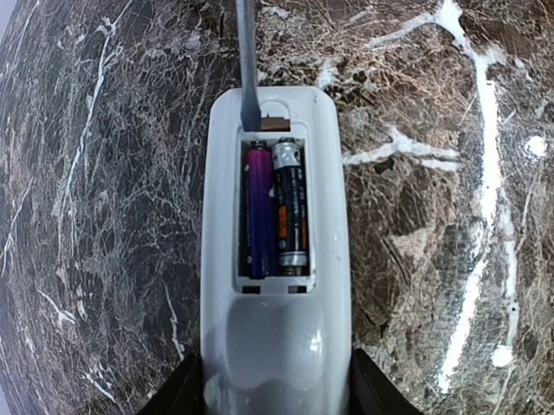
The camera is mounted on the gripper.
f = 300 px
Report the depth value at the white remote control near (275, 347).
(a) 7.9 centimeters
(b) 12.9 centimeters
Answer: (a) 7.9 centimeters
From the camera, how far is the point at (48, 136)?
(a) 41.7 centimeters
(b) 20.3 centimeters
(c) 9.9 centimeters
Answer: (b) 20.3 centimeters
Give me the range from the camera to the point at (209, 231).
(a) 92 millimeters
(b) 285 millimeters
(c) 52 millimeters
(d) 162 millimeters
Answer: (a) 92 millimeters
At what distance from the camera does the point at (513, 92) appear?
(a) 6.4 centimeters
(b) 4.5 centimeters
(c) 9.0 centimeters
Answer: (c) 9.0 centimeters
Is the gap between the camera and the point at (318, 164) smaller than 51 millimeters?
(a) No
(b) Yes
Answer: (a) No
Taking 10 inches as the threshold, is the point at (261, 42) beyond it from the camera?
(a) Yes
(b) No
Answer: (b) No
